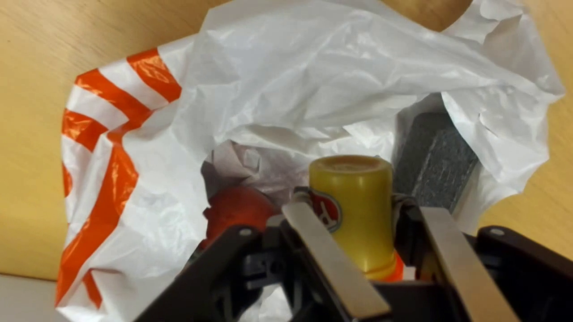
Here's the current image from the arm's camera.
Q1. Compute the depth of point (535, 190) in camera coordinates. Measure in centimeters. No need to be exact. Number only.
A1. 29

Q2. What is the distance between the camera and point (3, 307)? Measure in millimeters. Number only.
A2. 406

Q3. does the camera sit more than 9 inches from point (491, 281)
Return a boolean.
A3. false

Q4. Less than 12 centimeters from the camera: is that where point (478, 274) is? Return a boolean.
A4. true

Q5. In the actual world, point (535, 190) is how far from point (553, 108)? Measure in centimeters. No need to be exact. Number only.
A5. 8

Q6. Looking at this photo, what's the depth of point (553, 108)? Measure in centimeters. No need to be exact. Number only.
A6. 25

